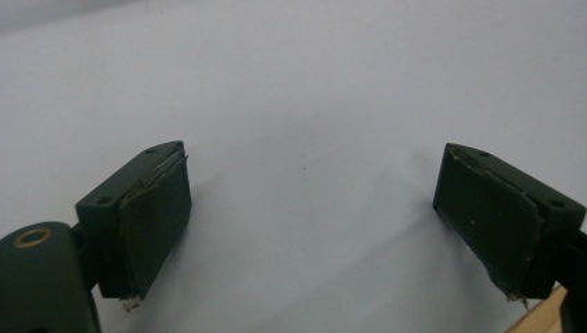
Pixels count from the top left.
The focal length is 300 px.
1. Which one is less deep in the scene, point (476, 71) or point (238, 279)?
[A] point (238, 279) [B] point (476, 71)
A
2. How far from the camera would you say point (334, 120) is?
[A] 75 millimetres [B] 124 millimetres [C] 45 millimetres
B
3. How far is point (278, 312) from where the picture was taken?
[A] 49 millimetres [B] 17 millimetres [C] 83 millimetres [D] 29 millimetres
C
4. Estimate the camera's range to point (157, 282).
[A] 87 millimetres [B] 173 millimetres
A
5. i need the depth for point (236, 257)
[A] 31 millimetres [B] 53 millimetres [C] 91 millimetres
C
